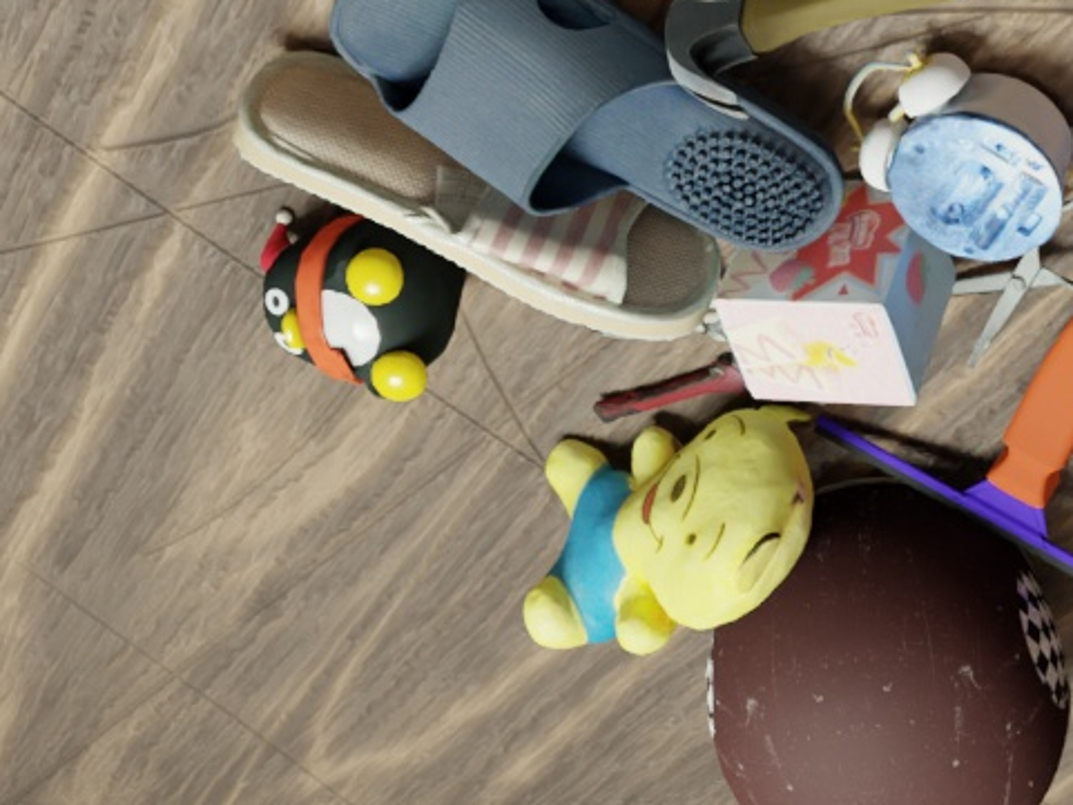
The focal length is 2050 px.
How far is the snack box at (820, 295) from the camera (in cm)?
107.1
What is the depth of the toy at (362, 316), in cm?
114.5
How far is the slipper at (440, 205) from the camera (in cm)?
105.0
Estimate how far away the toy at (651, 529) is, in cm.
120.5
